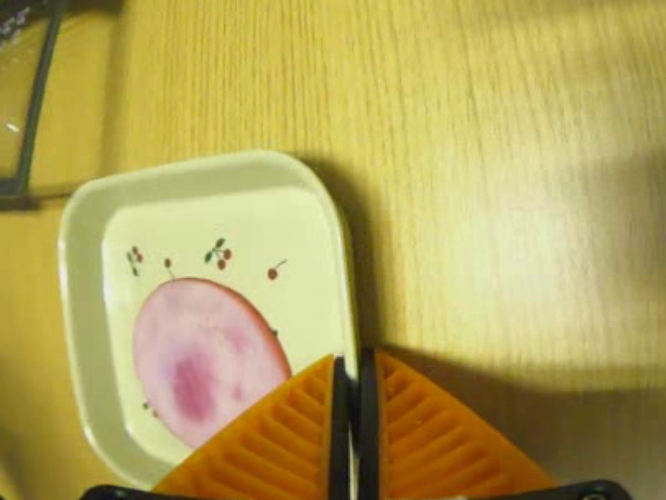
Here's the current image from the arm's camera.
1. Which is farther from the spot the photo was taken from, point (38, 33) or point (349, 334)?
Point (38, 33) is the more distant one.
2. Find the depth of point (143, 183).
Estimated at 185 millimetres.
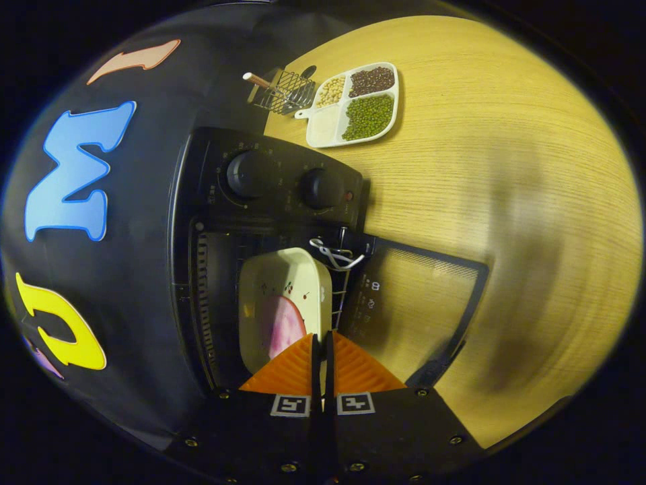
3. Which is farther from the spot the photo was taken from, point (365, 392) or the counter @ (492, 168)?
The counter @ (492, 168) is the more distant one.
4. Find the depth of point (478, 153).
Estimated at 137 millimetres.
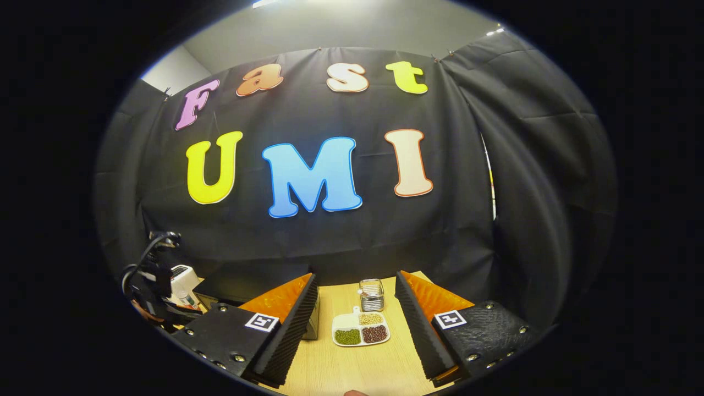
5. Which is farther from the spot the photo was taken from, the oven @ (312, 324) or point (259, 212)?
Point (259, 212) is the more distant one.
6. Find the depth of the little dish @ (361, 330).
Estimated at 362 millimetres.
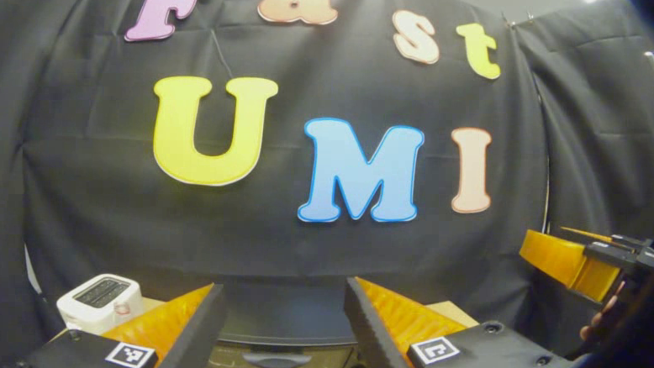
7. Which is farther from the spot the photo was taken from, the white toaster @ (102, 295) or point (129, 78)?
Point (129, 78) is the more distant one.
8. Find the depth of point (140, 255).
Estimated at 665 millimetres.
